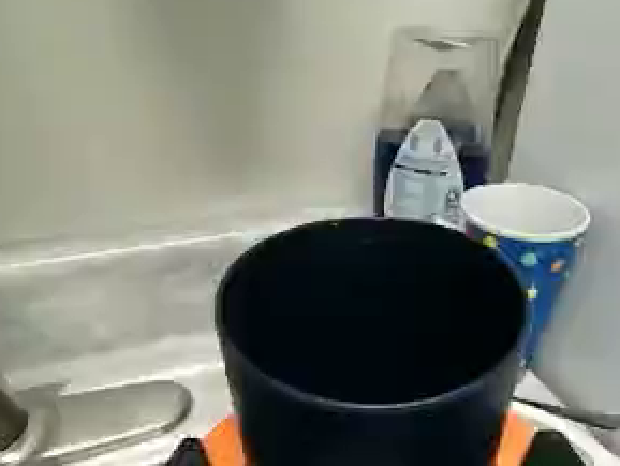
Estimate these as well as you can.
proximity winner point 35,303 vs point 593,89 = point 593,89
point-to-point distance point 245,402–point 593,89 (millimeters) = 333
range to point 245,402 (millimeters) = 109
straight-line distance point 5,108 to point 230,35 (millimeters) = 154
